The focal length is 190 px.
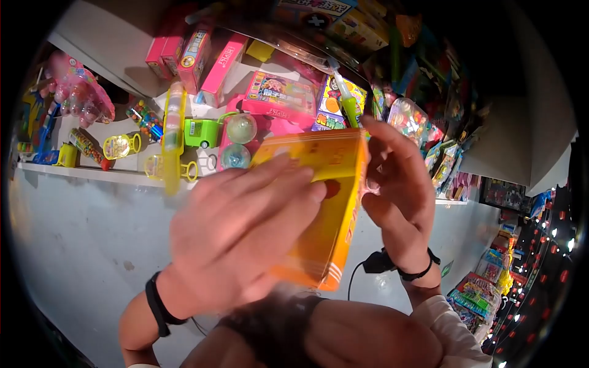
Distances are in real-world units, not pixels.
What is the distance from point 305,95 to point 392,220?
0.797ft

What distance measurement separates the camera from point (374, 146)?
0.161 metres

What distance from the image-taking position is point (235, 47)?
0.641 ft

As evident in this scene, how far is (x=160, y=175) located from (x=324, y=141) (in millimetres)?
248

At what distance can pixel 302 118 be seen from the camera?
267 mm

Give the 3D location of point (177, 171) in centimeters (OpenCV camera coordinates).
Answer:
(-17.4, -2.0, 23.5)

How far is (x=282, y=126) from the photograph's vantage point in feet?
0.979

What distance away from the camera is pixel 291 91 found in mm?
279

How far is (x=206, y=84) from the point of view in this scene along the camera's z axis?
0.194 metres

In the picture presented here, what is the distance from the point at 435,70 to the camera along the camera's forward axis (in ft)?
0.980

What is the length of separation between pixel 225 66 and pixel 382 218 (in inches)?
9.71

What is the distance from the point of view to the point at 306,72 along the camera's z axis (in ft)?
1.013

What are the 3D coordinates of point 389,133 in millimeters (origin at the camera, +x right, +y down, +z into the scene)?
(66, -37, 120)

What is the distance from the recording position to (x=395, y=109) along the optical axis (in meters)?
0.297

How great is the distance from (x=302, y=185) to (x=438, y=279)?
13.83 inches

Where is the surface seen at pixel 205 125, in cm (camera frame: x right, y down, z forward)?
(-13.4, -8.7, 24.5)
